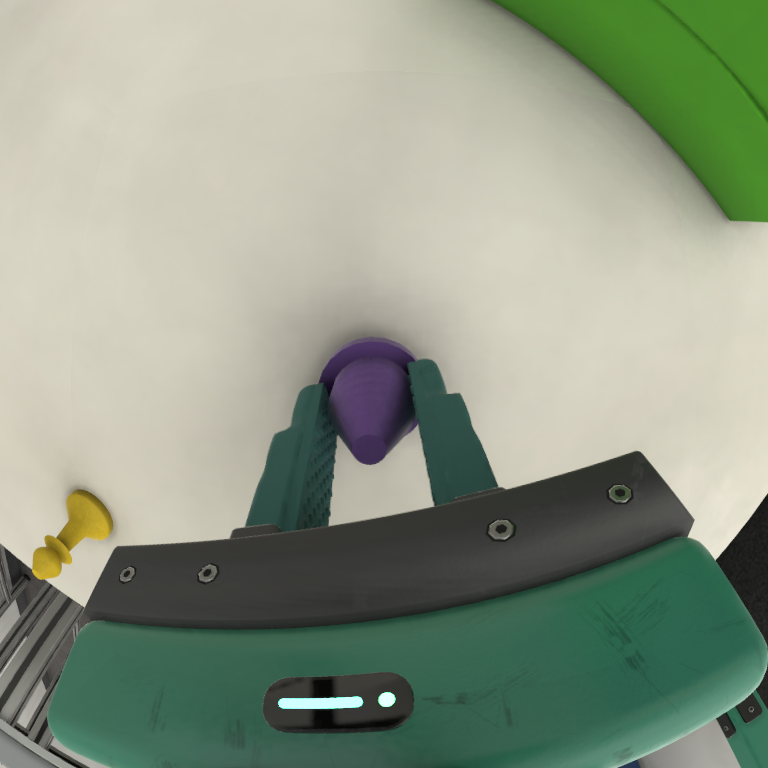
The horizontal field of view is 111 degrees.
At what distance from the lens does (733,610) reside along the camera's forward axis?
0.100ft

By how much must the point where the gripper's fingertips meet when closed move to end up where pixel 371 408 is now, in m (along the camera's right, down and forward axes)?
(0.001, 0.003, -0.031)

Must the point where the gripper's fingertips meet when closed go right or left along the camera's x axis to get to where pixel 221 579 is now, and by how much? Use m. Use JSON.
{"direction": "left", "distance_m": 0.023}

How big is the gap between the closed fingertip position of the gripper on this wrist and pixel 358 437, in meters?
0.041

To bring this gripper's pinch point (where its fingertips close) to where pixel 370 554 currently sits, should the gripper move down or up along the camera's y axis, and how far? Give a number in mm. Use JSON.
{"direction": "down", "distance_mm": 23}

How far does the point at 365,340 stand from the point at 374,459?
5.3 cm

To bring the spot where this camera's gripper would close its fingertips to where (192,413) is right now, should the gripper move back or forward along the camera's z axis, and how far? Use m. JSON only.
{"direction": "forward", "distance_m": 0.038}

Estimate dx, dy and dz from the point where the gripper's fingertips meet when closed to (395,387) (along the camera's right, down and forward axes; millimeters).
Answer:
(9, -3, -19)

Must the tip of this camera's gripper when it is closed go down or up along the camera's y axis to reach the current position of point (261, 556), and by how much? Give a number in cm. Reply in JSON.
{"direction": "down", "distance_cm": 2.6}

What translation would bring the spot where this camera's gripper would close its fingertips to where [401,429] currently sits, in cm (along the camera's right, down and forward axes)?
(1.0, 1.1, -2.6)

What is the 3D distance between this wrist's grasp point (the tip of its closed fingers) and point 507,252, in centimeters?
8.8

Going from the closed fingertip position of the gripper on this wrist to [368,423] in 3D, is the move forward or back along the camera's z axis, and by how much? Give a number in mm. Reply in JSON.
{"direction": "back", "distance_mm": 36}

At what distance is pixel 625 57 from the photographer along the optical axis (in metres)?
0.108

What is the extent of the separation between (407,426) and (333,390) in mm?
29

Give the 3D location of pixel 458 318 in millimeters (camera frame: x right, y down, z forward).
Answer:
(34, -30, 176)

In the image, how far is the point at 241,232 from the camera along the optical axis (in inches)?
6.39

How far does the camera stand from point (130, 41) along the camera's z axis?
123 mm

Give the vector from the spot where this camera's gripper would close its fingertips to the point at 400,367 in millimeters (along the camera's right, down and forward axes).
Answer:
(11, -10, -1)

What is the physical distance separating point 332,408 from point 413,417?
0.094 ft

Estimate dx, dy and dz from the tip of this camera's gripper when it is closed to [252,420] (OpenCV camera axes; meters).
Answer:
(-0.061, 0.014, 0.040)
